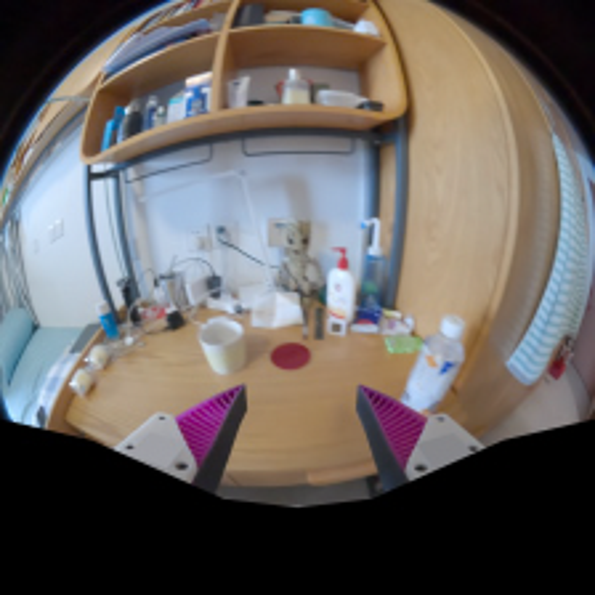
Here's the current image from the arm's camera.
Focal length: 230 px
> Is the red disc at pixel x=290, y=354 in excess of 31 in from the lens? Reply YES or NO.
NO
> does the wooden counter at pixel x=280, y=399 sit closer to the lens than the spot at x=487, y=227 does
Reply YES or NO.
NO
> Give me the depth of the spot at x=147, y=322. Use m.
0.61 m, roughly.
